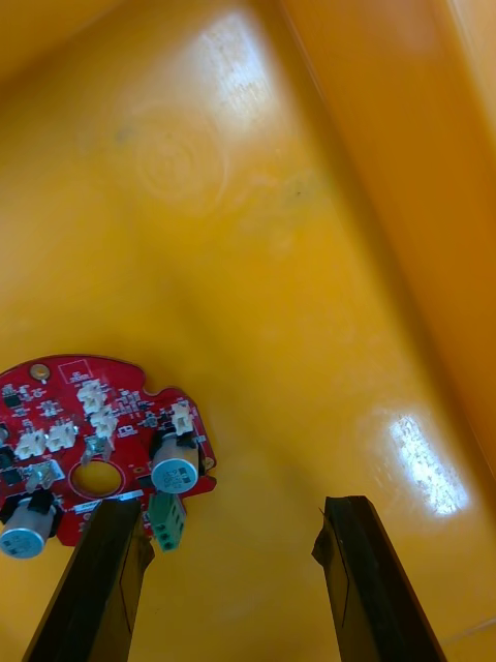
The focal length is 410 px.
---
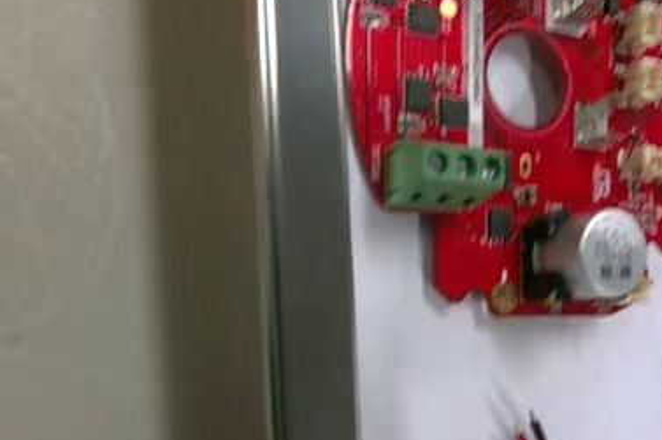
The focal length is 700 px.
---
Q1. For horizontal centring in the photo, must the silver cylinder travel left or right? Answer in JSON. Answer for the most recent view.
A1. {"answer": "left"}

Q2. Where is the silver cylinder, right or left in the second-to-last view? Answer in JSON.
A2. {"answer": "left"}

